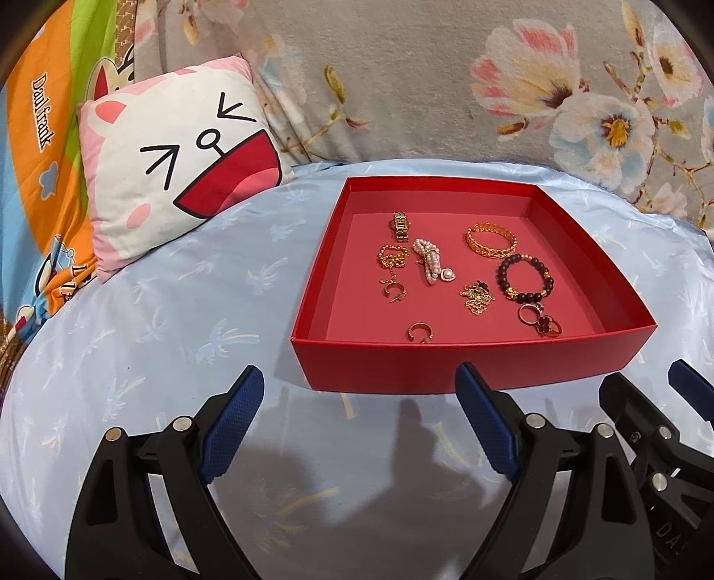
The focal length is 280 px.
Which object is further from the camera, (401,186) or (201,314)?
(401,186)

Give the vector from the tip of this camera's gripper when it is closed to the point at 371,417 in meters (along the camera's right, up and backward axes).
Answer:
(0.008, -0.036, -0.010)

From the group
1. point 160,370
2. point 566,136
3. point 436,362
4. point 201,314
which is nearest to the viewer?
point 436,362

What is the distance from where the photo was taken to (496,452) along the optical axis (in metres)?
0.066

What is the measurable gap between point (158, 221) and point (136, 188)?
0.061 m

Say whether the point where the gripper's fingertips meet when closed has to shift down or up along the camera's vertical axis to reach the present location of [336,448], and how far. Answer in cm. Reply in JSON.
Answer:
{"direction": "down", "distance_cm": 4.9}

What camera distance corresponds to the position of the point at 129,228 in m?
0.273

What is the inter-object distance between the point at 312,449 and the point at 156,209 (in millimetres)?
354

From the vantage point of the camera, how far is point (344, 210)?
0.898 ft

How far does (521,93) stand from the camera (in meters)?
0.273

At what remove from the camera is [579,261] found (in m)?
0.200

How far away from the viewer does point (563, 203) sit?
0.940 feet

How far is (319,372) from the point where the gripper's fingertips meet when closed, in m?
0.024

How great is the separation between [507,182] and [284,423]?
0.334 metres

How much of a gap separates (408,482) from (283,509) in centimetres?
6.4

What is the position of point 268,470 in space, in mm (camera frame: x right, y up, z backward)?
(-47, -95, -116)

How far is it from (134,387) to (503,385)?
0.260 m

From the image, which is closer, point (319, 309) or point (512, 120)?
point (319, 309)

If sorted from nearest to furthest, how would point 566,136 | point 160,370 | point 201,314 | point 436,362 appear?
point 436,362 → point 160,370 → point 201,314 → point 566,136

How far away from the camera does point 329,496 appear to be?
106 millimetres

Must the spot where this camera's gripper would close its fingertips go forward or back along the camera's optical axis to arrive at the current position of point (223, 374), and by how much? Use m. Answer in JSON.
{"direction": "forward", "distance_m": 0.035}

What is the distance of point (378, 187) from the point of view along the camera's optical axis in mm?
305

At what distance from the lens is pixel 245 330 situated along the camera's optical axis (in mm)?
196

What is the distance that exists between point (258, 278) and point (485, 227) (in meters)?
0.248

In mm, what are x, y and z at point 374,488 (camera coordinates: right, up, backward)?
(8, -97, -108)

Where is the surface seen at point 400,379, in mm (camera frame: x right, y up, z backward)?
(23, -47, -138)
